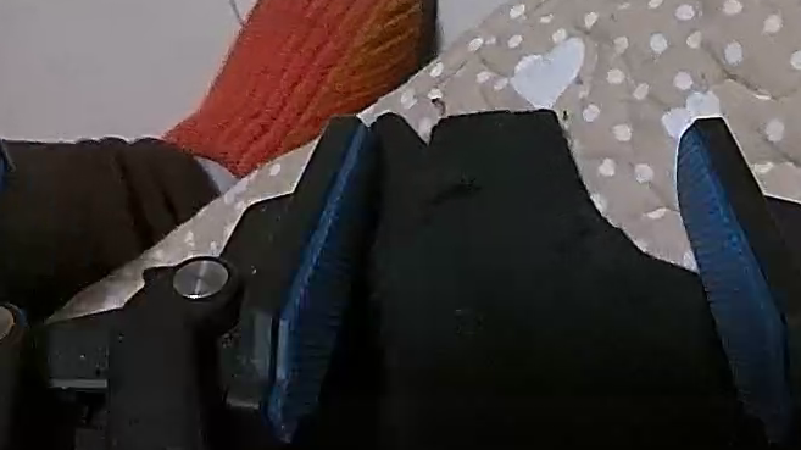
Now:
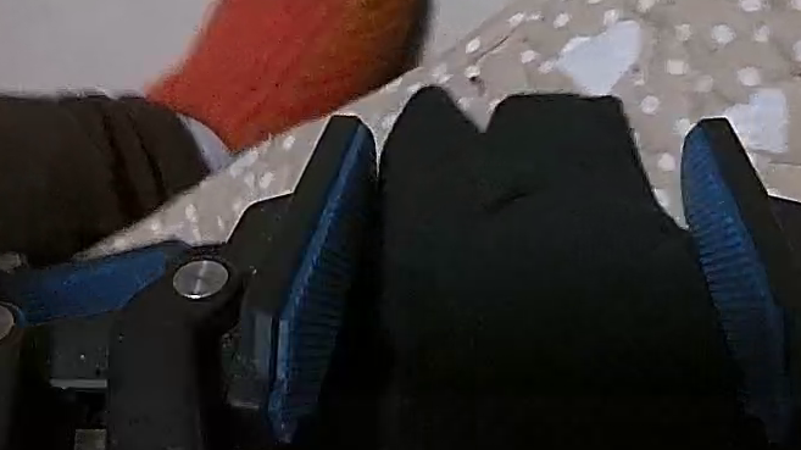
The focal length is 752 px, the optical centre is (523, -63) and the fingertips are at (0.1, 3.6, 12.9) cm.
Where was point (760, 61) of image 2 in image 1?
[692, 66]
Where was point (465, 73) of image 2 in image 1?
[428, 96]
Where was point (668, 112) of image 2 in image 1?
[607, 120]
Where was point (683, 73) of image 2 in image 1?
[622, 83]
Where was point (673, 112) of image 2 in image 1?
[612, 120]
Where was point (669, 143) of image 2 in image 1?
[613, 148]
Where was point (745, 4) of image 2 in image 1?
[680, 13]
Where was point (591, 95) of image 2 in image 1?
[536, 108]
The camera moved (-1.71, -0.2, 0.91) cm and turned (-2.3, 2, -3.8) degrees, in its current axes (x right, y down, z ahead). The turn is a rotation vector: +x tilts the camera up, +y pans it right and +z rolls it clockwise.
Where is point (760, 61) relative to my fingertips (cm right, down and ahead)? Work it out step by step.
Same point in image 1: (692, 66)
Lens distortion: small
Corrected for the turn = (692, 66) rotated by (2.3, -2, 3.8) degrees = (656, 44)
Shift in x = 656 − 760 = -104 px
Pixels from centre = 656 − 523 = 133 px
Depth = (focal length × move right − pixels from centre × move ahead) ÷ shift = (752 × (-1.71) − 133 × 0.91) ÷ (-104) = (-1285.92 − 121.03) ÷ (-104) = -1406.95 ÷ (-104) = 13.5 cm
Right of the camera ≈ 4.5 cm
Down from the camera ≈ 2.4 cm
From the fingertips = (right, down, depth) − fingertips = (4.5, 2.4, 13.5) − (0.1, 3.6, 12.9) = (4.4, -1.2, 0.6) cm
Between the fingers? maybe
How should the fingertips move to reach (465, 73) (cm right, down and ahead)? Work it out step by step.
Same point in image 1: (428, 96)
Lens distortion: small
Corrected for the turn = (428, 96) rotated by (2.3, -2, 3.8) degrees = (393, 58)
Shift in x = 393 − 465 = -72 px
Pixels from centre = 393 − 523 = -130 px
Depth = (focal length × move right − pixels from centre × move ahead) ÷ shift = (752 × (-1.71) − (-130) × 0.91) ÷ (-72) = (-1285.92 − (-118.3)) ÷ (-72) = -1167.62 ÷ (-72) = 16.2 cm
Right of the camera = (x − centre x) × depth ÷ focal length = (465 − 523) × 16.2 ÷ 752 = -1.2 cm
Down from the camera = (y − centre y) × depth ÷ focal length = (73 − (-63)) × 16.2 ÷ 752 = 2.9 cm
From the fingertips = (right, down, depth) − fingertips = (-1.2, 2.9, 16.2) − (0.1, 3.6, 12.9) = (-1.3, -0.7, 3.3) cm
Between the fingers? no
